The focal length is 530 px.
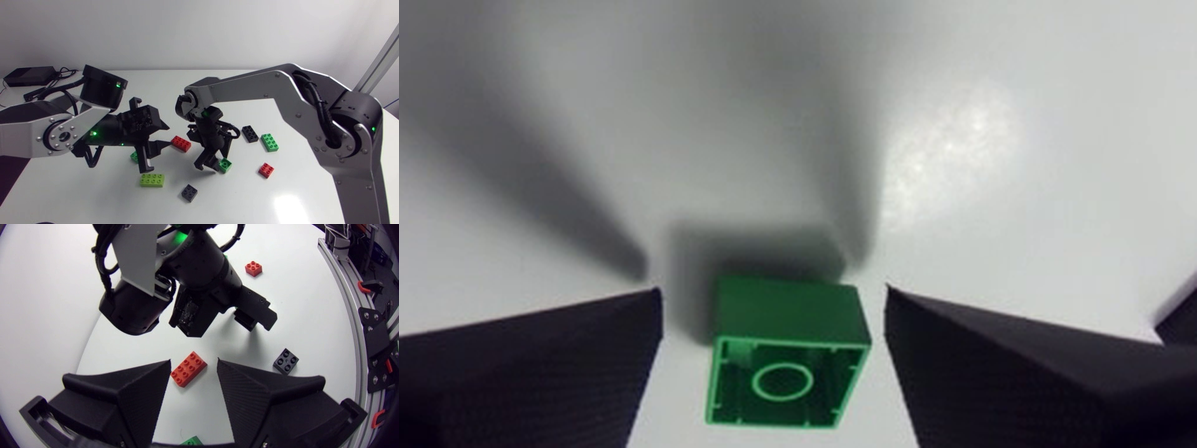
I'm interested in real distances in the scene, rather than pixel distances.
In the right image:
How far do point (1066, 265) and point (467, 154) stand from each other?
15.0cm

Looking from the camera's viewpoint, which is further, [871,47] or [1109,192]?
[1109,192]

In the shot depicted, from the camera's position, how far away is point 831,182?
0.361 feet

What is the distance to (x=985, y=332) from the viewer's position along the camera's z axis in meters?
0.069

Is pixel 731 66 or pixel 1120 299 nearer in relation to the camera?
pixel 731 66

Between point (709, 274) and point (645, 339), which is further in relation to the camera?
point (709, 274)

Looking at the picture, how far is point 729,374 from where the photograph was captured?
4.88 inches

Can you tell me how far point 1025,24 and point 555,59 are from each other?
3.61 inches

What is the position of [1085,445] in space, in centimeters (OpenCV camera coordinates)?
(2.9, 2.3, 4.5)

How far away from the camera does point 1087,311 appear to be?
0.146 meters

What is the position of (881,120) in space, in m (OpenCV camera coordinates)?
(0.017, -0.020, 0.103)

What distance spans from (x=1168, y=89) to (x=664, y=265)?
0.128m

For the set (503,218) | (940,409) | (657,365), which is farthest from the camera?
(657,365)

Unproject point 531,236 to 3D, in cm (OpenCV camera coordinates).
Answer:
(-6.0, 0.4, 11.1)

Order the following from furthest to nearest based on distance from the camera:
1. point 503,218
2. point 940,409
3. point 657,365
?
1. point 657,365
2. point 503,218
3. point 940,409

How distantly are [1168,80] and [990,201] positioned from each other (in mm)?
56

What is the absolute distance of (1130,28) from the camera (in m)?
0.095

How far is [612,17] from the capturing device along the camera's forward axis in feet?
0.281

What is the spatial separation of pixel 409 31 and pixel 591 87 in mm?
42

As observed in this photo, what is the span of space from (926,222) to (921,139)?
0.070 ft

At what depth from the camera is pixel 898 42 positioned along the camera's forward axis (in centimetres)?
9.4

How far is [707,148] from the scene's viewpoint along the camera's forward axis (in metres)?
0.103

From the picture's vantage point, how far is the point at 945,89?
0.329 ft
